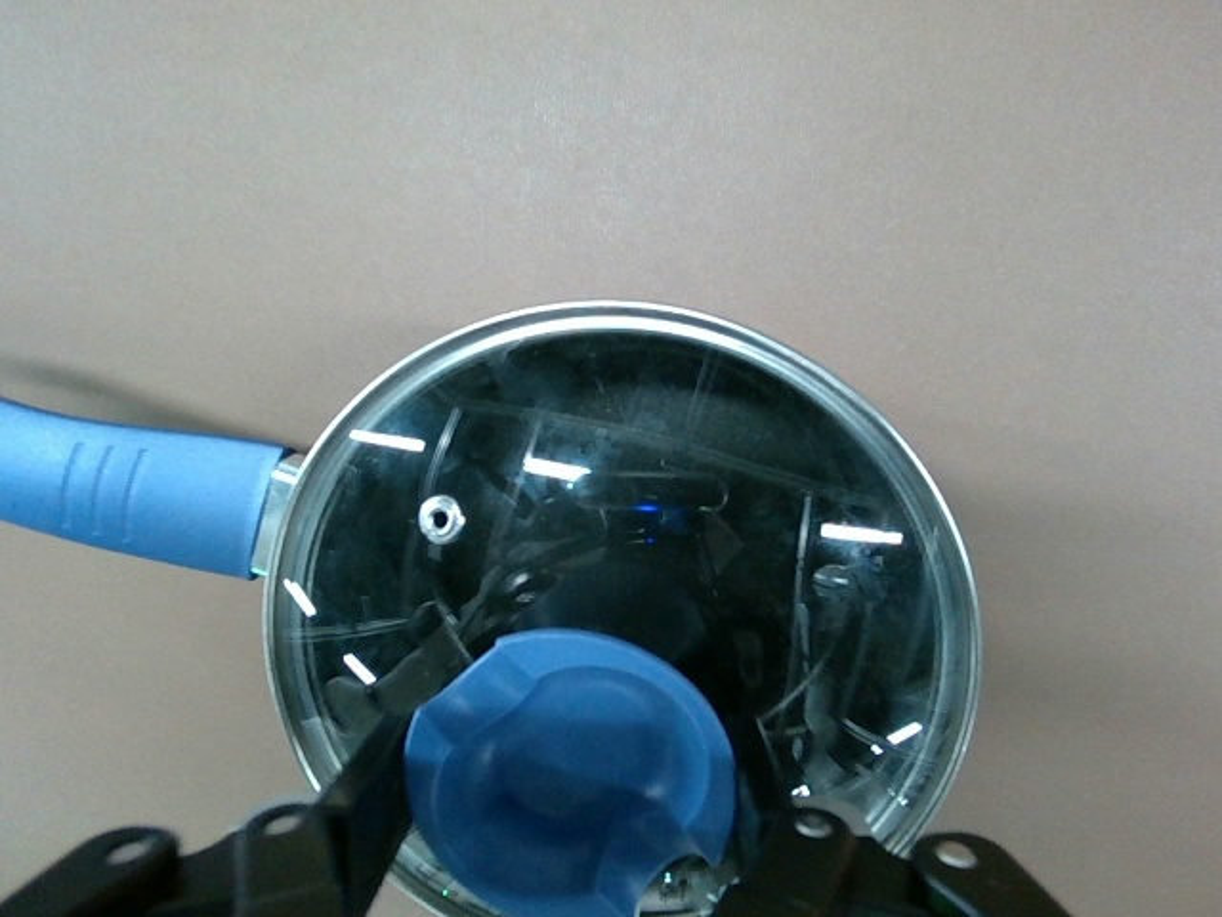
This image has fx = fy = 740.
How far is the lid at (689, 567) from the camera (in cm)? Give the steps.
Actual size ≈ 16.5 cm
Opposite edges: (286, 521), (975, 601)
Size in the image = √((975 - 286)² + (601 - 521)²) = 694 px
Distance from the camera = focal length · actual size / size in the image = 740 · 16.5 / 694 = 17.6 cm
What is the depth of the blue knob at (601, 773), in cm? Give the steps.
Actual size ≈ 6.0 cm
Opposite edges: (407, 773), (734, 773)
Size in the image = 734 - 407 = 327 px
Distance from the camera = focal length · actual size / size in the image = 740 · 6.0 / 327 = 13.6 cm
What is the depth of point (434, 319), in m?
0.253
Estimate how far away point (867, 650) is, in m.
0.179
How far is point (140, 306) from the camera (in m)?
0.263
